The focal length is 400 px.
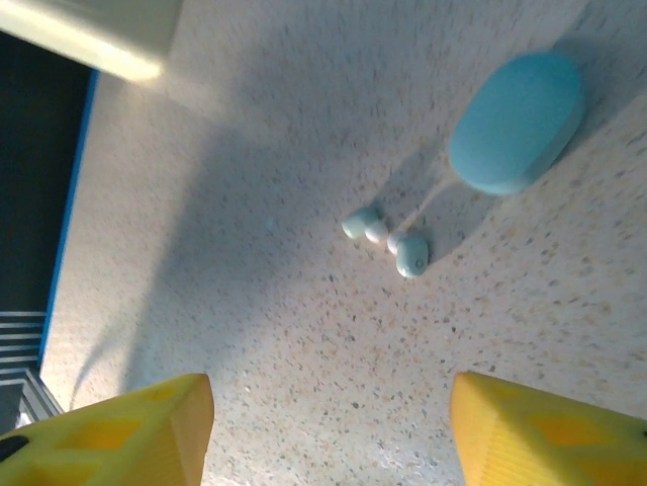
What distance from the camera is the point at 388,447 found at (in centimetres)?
20.6

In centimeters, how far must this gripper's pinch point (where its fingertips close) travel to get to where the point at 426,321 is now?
11.9

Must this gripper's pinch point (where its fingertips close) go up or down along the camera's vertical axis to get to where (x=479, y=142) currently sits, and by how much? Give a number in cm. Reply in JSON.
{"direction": "up", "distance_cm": 7.9}

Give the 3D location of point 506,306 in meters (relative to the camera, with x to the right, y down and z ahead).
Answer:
(0.082, 0.026, 0.176)

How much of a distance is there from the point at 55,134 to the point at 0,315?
294 mm

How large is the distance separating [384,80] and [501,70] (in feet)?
0.28

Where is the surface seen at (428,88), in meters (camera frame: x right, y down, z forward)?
(0.057, -0.087, 0.217)

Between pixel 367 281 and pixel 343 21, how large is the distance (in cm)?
17.8

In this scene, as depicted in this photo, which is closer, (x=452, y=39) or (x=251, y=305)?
(x=452, y=39)

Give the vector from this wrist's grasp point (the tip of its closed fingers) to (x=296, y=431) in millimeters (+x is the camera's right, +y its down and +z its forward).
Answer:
(-19, 81, 155)

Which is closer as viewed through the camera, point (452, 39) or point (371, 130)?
point (452, 39)

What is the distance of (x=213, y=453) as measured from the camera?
299 millimetres

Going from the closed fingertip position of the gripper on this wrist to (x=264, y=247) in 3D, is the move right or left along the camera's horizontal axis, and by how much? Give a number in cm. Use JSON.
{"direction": "left", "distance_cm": 4.6}

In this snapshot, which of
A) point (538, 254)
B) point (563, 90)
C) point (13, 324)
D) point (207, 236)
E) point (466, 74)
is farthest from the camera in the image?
point (13, 324)

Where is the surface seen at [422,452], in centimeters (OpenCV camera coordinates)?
(4.8, 10.1, 19.4)

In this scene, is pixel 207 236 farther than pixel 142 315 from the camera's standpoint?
No

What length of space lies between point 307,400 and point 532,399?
0.19 metres

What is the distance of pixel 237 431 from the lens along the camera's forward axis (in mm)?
285

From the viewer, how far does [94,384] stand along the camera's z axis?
459 mm

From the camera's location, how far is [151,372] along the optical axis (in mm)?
376

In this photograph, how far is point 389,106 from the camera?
23.2cm

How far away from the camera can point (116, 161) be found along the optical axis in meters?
0.50

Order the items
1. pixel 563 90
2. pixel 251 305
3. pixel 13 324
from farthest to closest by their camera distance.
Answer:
pixel 13 324
pixel 251 305
pixel 563 90

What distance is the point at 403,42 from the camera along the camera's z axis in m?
0.23

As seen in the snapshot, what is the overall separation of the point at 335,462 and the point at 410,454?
0.05 metres

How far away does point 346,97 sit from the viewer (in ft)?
0.84

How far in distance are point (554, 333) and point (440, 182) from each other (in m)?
0.09
